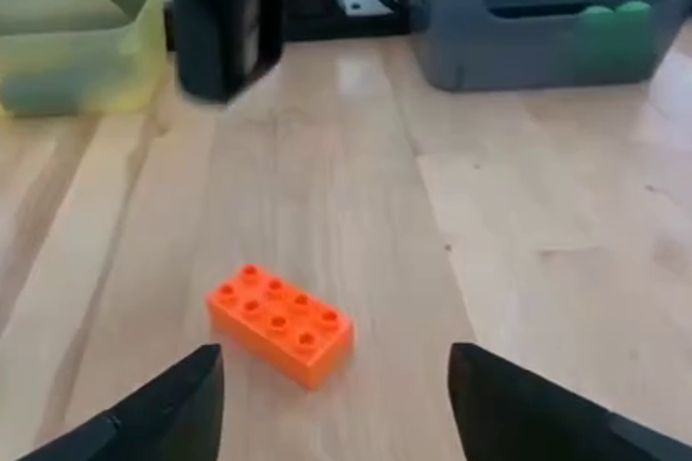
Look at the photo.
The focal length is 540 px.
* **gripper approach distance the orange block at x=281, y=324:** 11.6 cm.
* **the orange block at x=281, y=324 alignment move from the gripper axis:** Left: 1.1 cm, down: 4.7 cm.
